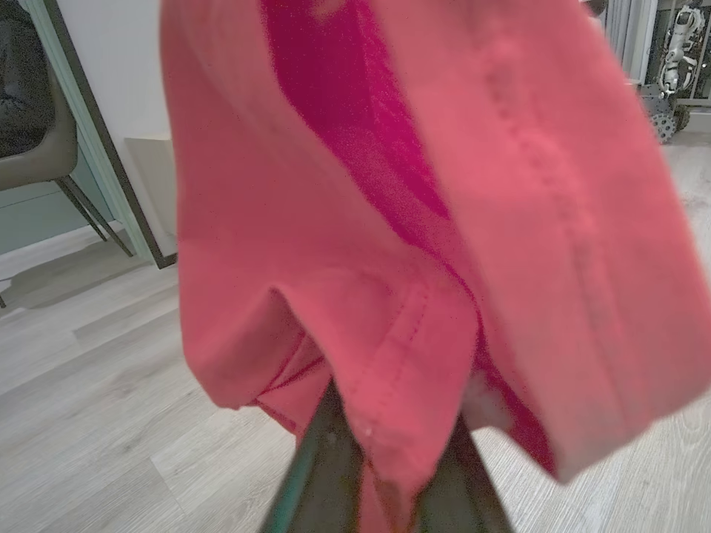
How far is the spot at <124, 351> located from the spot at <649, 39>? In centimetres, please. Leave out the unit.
389.1
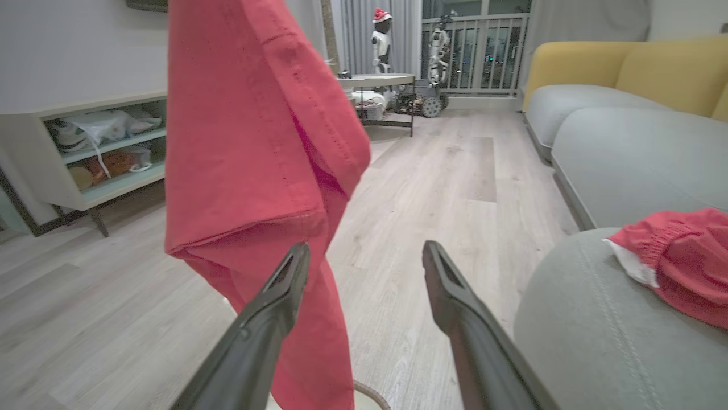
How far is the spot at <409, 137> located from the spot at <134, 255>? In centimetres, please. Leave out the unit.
198.3
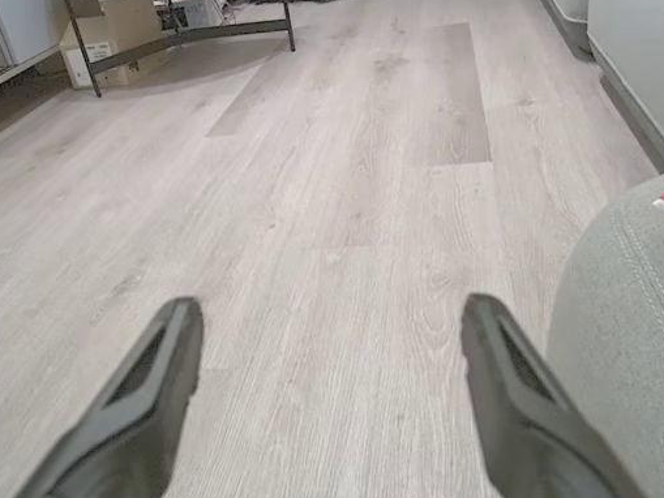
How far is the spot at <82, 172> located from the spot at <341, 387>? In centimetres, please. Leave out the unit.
111.4
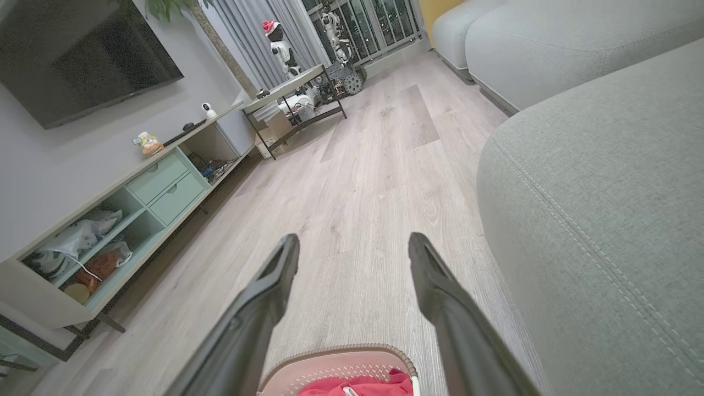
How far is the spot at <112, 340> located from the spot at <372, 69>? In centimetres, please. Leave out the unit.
362.6
